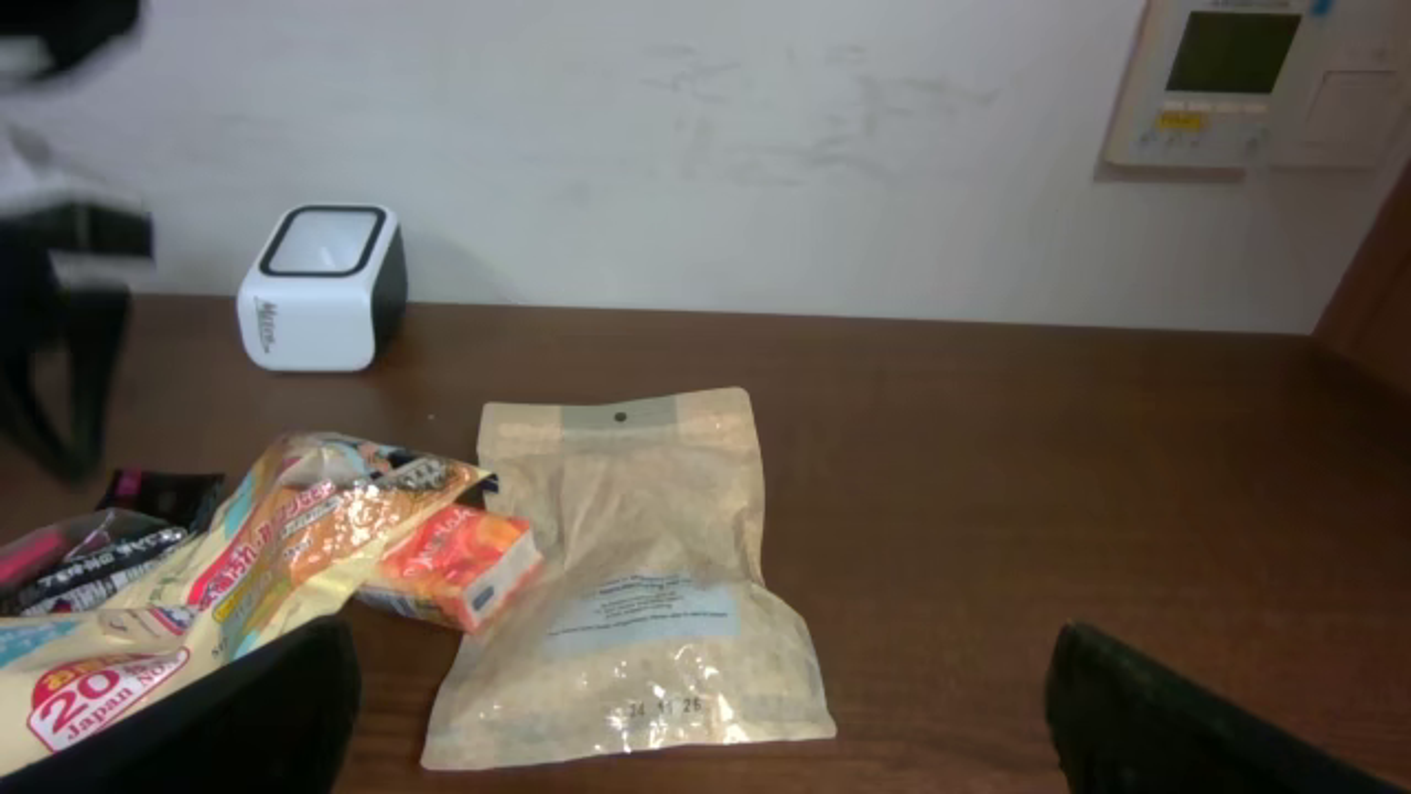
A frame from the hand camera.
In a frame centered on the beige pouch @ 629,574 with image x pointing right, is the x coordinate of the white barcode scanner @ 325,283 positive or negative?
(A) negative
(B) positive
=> A
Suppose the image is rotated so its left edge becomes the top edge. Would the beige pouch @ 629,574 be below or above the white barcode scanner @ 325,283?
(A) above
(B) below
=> B
